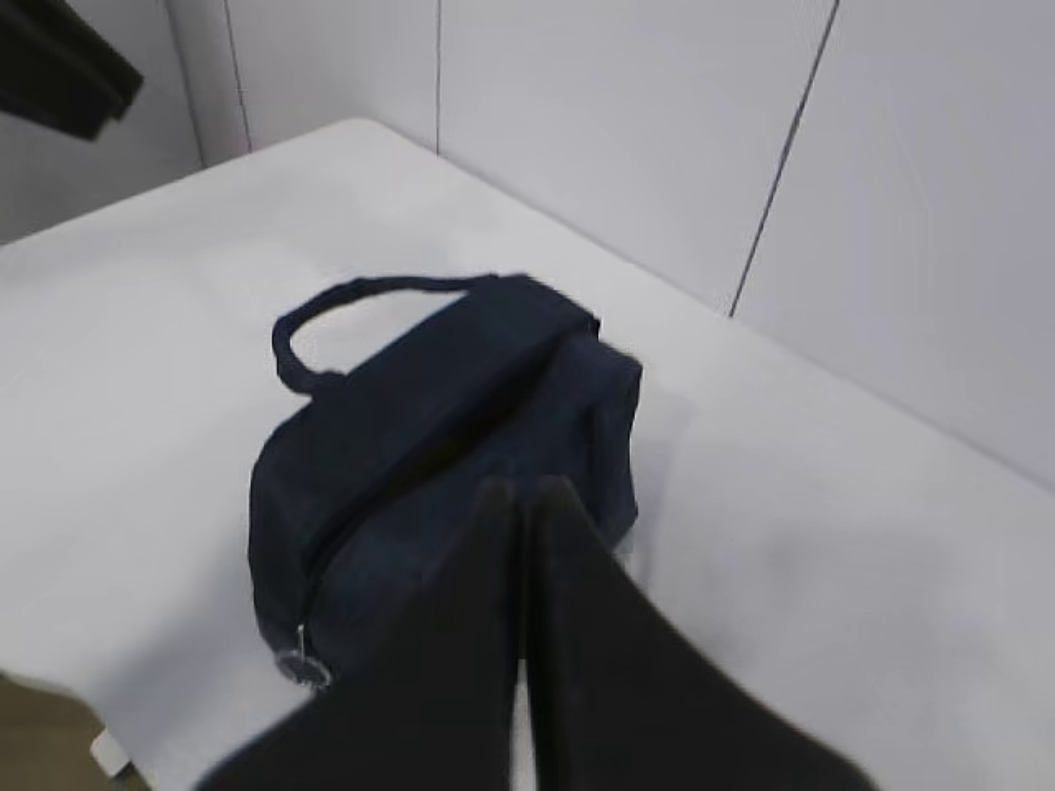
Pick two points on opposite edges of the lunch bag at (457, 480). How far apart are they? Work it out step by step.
Real size ≈ 21.2 cm
Opposite edges: (251, 480), (632, 480)
Size in pixels = 632 - 251 = 381 px
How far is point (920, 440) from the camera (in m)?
0.67
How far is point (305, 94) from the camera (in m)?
1.08
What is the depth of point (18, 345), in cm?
67.5
